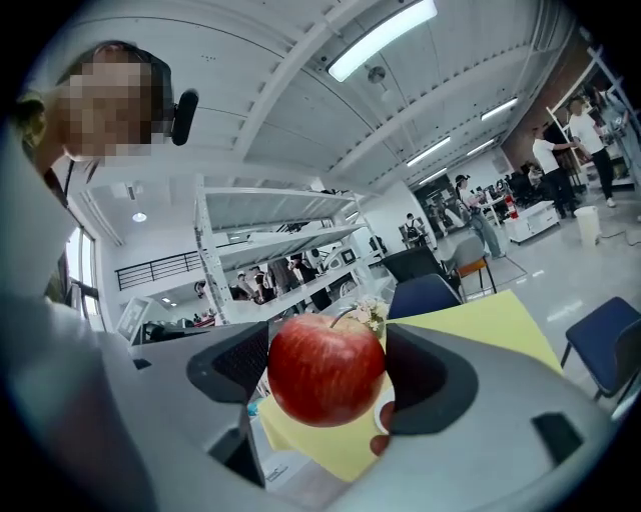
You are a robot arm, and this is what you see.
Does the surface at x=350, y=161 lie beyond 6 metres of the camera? no
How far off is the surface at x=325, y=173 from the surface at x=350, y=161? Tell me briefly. approx 0.57 metres
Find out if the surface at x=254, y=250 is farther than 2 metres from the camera no
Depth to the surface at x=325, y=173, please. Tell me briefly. Depth: 2.95 metres.
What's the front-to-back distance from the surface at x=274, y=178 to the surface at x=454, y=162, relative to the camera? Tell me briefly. The surface at x=454, y=162 sits 1.70 metres further back.
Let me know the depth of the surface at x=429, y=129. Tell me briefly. Its depth is about 2.49 metres.
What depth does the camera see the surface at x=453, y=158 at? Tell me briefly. The surface at x=453, y=158 sits about 3.83 metres away.
